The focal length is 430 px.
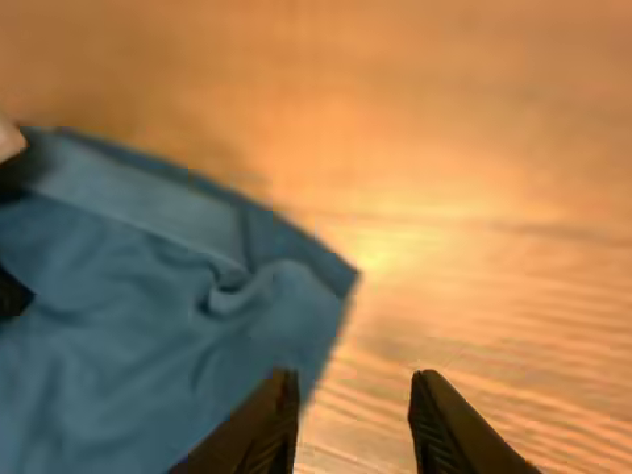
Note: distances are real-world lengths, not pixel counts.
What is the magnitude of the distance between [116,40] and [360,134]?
0.22m

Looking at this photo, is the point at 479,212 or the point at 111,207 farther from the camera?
the point at 111,207

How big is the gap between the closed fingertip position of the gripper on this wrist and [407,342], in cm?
20.8

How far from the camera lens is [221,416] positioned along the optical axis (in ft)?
1.00

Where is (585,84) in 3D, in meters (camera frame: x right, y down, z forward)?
(0.199, -0.112, 0.297)

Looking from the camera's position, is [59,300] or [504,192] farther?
[59,300]

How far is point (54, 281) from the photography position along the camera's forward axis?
0.34 meters

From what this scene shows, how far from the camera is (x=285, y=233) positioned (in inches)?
12.45

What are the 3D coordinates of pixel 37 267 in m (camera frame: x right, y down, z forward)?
(-0.210, 0.023, 0.341)

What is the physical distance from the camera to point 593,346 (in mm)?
271

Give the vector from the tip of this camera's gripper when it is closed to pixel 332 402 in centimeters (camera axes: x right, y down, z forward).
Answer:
(0.4, 7.9, 19.9)

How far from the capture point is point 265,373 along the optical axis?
0.30 metres

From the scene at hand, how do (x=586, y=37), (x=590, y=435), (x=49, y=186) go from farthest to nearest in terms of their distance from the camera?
(x=49, y=186)
(x=586, y=37)
(x=590, y=435)

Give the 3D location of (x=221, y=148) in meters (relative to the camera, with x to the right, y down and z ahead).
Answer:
(-0.071, -0.068, 0.334)

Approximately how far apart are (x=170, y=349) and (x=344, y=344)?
12.5cm

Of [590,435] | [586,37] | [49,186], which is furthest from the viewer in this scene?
[49,186]

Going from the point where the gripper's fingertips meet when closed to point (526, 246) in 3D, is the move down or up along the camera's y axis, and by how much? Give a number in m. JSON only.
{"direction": "up", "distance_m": 0.028}

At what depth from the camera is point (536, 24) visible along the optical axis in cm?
30.9

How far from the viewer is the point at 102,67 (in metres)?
0.36

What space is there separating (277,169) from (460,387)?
0.20 m

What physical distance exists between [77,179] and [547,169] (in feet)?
1.14

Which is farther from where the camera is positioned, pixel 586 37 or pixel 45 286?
pixel 45 286

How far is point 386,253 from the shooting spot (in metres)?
0.30

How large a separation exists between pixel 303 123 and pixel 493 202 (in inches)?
6.00

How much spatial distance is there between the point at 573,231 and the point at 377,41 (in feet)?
0.67

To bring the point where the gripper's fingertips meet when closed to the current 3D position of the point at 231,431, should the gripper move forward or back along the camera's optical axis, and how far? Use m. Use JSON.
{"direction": "back", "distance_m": 0.028}

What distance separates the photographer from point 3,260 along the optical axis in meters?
0.35
